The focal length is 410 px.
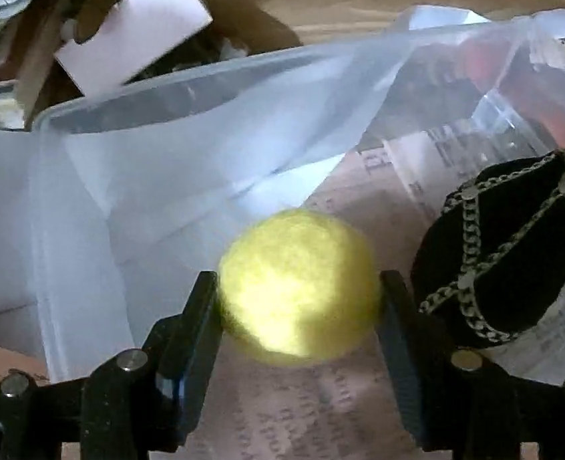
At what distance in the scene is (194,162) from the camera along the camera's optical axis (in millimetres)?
190

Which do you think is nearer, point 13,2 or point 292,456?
point 13,2

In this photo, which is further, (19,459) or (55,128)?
(55,128)

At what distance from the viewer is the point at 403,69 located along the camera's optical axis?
0.681 feet

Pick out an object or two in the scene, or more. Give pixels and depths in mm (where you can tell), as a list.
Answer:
- newspaper [302,422]: 155 mm
- clear bin [82,175]
- yellow ball [299,285]: 100 mm

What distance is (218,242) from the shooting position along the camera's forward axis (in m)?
0.19

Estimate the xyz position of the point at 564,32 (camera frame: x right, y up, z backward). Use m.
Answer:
(0.268, 0.179, -0.287)

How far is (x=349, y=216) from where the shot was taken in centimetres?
20.5

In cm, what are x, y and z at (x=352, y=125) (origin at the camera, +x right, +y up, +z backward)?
(4.0, 5.9, -22.6)

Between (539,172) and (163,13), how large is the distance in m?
0.17

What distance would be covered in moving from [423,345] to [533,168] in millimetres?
100

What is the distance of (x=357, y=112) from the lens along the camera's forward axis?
22.2cm

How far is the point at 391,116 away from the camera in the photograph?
0.24 metres

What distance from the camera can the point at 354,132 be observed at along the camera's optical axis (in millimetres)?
229

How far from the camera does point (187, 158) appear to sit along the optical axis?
188mm

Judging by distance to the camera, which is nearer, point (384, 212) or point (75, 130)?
point (75, 130)

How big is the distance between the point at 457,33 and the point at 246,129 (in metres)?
0.12

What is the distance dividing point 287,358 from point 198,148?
4.62 inches
